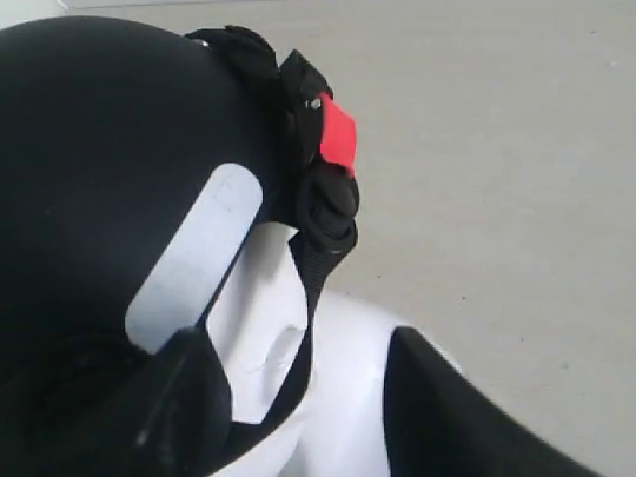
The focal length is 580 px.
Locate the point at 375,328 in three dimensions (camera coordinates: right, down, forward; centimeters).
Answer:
(4.7, 7.4, 48.7)

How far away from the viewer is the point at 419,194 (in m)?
0.571

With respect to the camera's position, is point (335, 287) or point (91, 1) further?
point (91, 1)

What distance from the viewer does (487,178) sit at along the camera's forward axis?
547mm

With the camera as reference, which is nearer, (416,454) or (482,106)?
(416,454)

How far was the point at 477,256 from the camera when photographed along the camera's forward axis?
51.6 cm

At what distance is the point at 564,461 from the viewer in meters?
0.076

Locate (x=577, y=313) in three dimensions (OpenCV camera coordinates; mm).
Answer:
(199, 57, 458)

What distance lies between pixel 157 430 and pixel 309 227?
0.127 m

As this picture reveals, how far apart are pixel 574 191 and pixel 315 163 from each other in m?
0.366

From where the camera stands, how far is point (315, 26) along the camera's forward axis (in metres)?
0.762

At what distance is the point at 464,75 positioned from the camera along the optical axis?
61.4 cm

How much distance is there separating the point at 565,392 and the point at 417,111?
0.317 metres

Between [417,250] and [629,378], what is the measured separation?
0.195 m

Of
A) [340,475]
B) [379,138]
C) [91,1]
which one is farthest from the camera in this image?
[91,1]

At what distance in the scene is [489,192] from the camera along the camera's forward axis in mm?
539

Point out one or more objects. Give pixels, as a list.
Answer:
- helmet [55,191]
- black strap [311,310]

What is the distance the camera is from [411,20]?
68.7 centimetres
